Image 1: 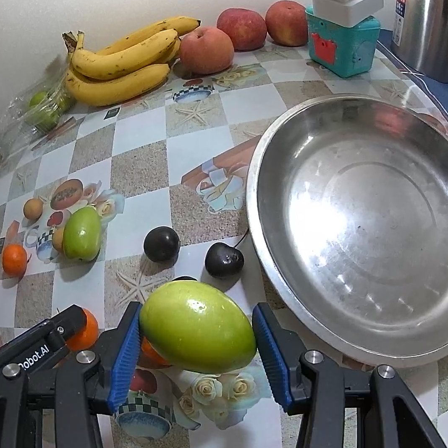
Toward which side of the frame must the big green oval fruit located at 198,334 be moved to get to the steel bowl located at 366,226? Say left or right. right
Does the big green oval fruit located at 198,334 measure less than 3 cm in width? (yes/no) no
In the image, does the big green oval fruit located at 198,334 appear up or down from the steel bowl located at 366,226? down
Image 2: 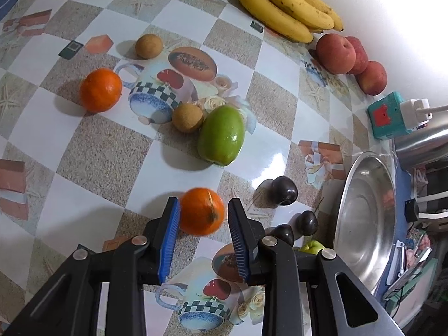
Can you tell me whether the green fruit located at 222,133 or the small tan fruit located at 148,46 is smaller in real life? the small tan fruit
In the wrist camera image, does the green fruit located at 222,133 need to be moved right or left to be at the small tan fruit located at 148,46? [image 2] left
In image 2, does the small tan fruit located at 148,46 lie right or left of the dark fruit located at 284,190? left
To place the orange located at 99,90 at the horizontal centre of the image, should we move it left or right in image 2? right
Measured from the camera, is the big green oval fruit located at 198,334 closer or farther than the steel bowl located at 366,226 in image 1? closer
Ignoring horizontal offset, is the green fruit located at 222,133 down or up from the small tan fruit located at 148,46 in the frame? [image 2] down
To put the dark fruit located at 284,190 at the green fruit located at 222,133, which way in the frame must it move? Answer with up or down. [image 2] up
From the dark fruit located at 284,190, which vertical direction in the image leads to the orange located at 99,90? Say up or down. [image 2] up
